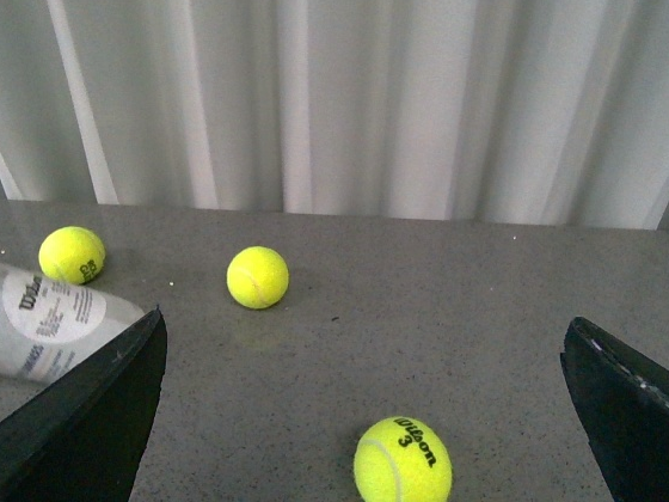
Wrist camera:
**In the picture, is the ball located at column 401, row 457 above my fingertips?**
no

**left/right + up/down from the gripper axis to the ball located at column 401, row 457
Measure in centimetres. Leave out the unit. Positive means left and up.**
-4.6, -21.9

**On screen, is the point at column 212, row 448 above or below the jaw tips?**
below

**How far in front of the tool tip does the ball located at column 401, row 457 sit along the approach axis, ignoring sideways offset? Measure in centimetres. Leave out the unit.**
11.5

